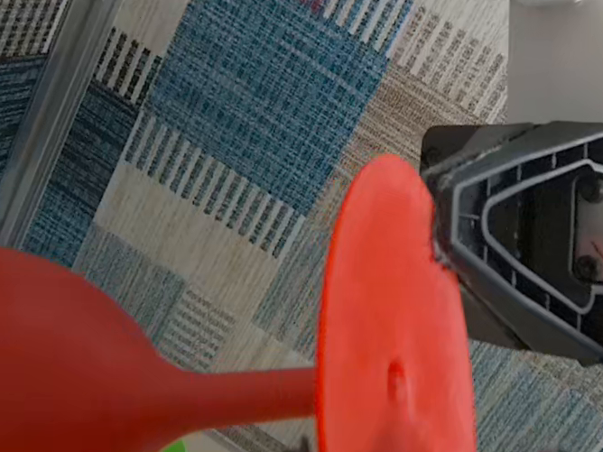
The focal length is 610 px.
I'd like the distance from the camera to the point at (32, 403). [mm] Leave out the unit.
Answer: 129
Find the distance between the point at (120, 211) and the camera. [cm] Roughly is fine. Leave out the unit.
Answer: 76
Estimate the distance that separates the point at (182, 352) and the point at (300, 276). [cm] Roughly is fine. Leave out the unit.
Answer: 18
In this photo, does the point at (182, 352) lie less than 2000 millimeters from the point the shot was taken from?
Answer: yes
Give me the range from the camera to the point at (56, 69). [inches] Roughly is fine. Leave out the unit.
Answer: 28
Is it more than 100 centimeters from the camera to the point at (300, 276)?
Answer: no
